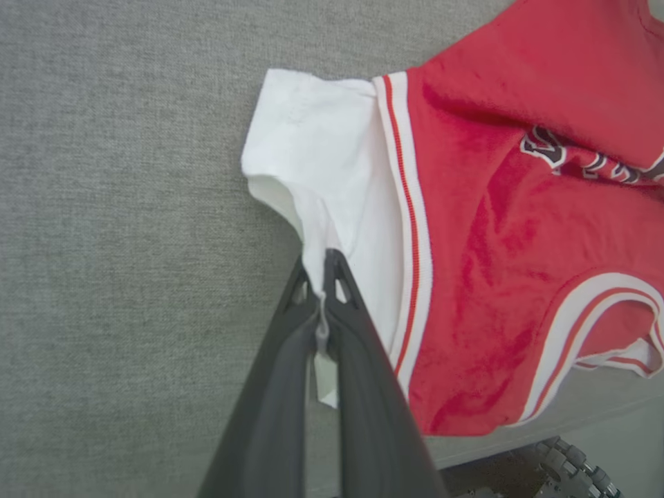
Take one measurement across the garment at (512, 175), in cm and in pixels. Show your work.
Real span ≈ 17.5 cm
Opposite edges: (472, 33), (568, 372)
Span in the image = sqrt((568 - 472)^2 + (372 - 33)^2) = 352 px
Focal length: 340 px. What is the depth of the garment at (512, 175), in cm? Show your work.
Depth = focal length * real span / span in the image = 340 * 17.5 / 352 = 16.9 cm
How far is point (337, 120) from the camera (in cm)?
14.3
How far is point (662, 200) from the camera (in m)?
0.214
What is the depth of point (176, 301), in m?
0.129
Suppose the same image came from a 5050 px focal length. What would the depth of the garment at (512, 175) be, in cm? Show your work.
Depth = focal length * real span / span in the image = 5050 * 17.5 / 352 = 251.1 cm
